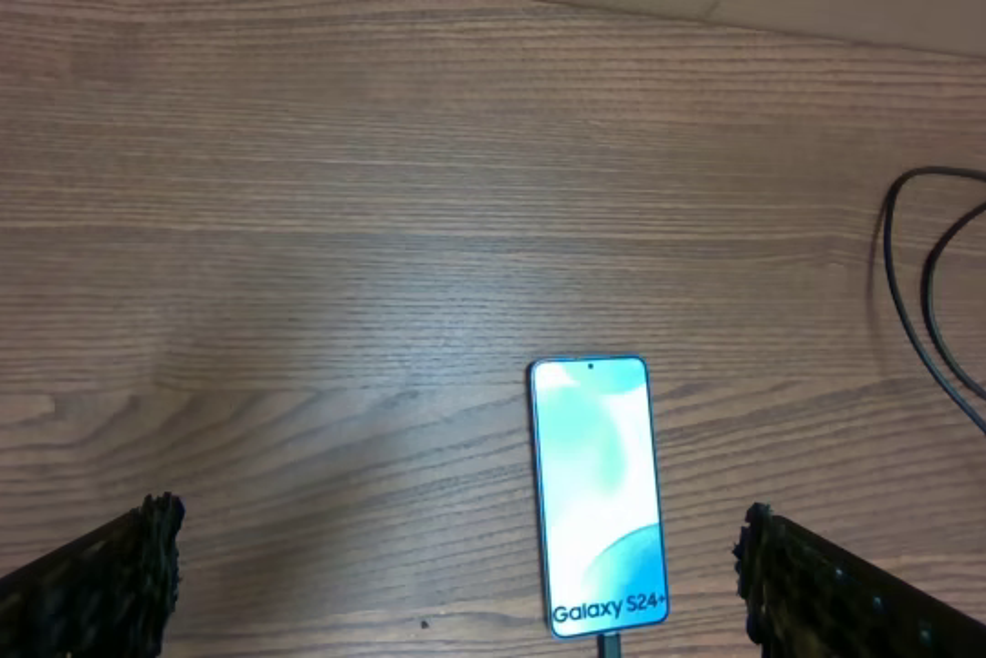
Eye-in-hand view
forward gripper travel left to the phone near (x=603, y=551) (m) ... 0.182
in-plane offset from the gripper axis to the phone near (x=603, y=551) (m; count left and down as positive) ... (-0.081, 0.194)
